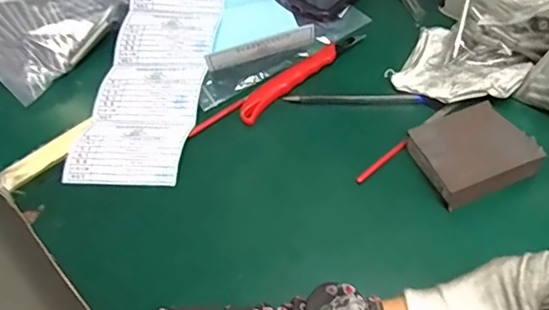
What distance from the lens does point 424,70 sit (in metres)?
0.46

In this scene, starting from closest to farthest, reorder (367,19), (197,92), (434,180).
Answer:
1. (434,180)
2. (197,92)
3. (367,19)

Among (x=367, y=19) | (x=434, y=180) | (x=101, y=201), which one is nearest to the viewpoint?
(x=434, y=180)

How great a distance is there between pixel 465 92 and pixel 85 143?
0.34 metres

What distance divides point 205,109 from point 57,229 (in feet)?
0.53

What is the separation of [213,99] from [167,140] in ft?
0.21

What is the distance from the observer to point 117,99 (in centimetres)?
49.6

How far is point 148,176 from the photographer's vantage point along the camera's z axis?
0.43 meters

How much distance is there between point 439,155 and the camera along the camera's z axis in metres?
0.37

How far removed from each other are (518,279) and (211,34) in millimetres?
384

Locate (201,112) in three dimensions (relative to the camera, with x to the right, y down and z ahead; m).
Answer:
(-0.066, -0.039, 0.475)

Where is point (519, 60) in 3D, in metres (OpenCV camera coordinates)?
(0.223, -0.086, 0.435)

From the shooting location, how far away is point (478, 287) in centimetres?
25.6

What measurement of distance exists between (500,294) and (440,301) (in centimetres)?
3.2

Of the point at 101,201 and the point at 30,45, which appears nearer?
the point at 101,201

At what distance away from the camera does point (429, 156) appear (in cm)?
37.1

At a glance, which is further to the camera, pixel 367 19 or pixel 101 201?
pixel 367 19

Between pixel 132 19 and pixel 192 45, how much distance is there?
0.08 metres

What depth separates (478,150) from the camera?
362 mm

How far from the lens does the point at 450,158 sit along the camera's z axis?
36.5cm

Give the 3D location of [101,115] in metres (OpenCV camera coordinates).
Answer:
(-0.159, -0.036, 0.489)

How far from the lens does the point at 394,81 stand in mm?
451
